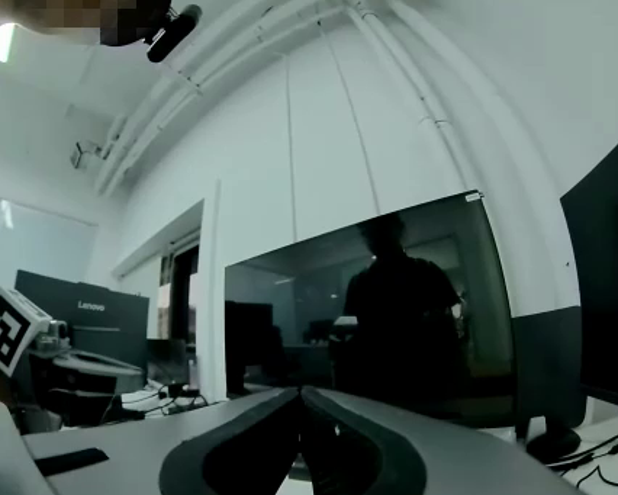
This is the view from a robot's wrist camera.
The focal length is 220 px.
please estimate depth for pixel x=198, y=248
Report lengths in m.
About 1.487 m.
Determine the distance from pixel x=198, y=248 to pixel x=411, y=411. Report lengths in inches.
About 62.0 in.
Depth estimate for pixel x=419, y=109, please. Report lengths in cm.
About 59.1 cm.
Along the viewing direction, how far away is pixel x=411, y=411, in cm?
About 26.6 cm.
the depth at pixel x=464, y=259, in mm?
About 298 mm.
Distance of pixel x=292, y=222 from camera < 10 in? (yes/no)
No.
